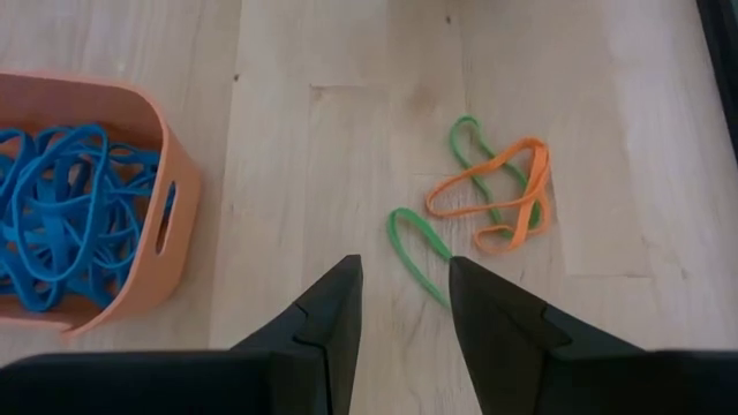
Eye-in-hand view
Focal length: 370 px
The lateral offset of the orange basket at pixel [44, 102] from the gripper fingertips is 161 millimeters left.
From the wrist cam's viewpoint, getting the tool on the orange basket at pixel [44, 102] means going up.
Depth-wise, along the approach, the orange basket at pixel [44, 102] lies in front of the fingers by 81 millimeters.
